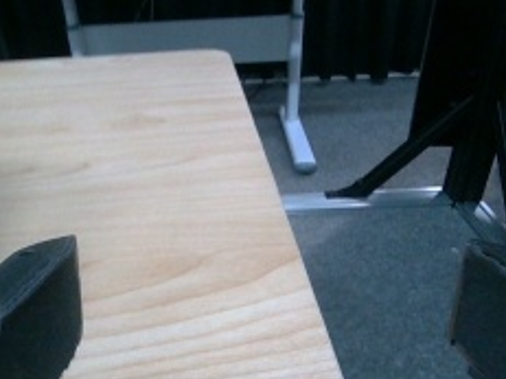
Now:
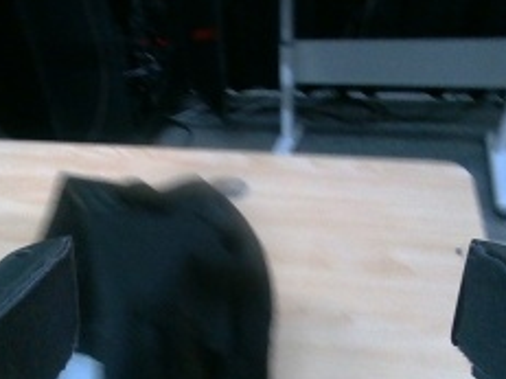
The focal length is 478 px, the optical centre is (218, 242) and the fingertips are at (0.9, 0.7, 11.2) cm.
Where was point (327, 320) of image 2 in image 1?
[63, 171]
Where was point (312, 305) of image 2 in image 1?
[46, 163]
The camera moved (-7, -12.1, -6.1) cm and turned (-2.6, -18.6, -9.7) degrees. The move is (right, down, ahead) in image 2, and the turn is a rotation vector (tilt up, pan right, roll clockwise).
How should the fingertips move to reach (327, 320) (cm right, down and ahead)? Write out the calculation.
In image 1: (63, 171)
Lens distortion: small
Without the rotation = (63, 171) rotated by (2.6, 18.6, 9.7) degrees = (237, 141)
Disparity in y = 141 - 320 = -179 px
Pixels from centre = 141 - 242 = -101 px
Depth = (focal length * move down - pixels from centre * move ahead) / disparity = (478 * (-12.1) - (-101) * (-6.1)) / (-179) = (-5783.8 - 616.1) / (-179) = -6399.9 / (-179) = 35.8 cm
Right of the camera = (x - centre x) * depth / focal length = (327 - 218) * 35.8 / 478 = 8.2 cm
Down from the camera = (y - centre y) * depth / focal length = (320 - 242) * 35.8 / 478 = 5.8 cm
Offset = (right, down, depth) - fingertips = (8.2, 5.8, 35.8) - (0.9, 0.7, 11.2) = (7.3, 5.1, 24.6) cm
Would closing now pinch that exact spot? no
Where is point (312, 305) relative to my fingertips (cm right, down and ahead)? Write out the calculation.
In image 1: (46, 163)
Lens distortion: small
Without the rotation = (46, 163) rotated by (2.6, 18.6, 9.7) degrees = (223, 132)
Disparity in y = 132 - 305 = -173 px
Pixels from centre = 132 - 242 = -110 px
Depth = (focal length * move down - pixels from centre * move ahead) / disparity = (478 * (-12.1) - (-110) * (-6.1)) / (-173) = (-5783.8 - 671) / (-173) = -6454.8 / (-173) = 37.3 cm
Right of the camera = (x - centre x) * depth / focal length = (312 - 218) * 37.3 / 478 = 7.3 cm
Down from the camera = (y - centre y) * depth / focal length = (305 - 242) * 37.3 / 478 = 4.9 cm
Offset = (right, down, depth) - fingertips = (7.3, 4.9, 37.3) - (0.9, 0.7, 11.2) = (6.4, 4.2, 26.1) cm
Would closing now pinch that exact spot? no
